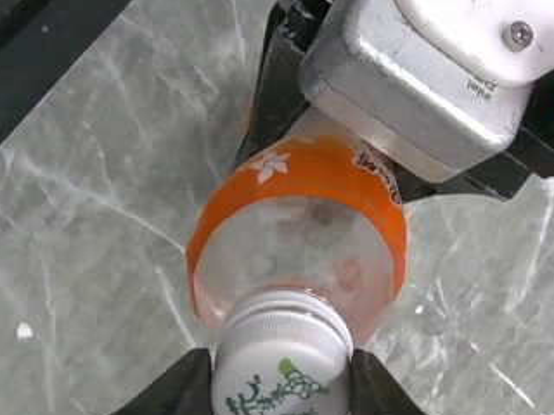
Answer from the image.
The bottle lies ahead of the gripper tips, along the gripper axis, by 3 cm.
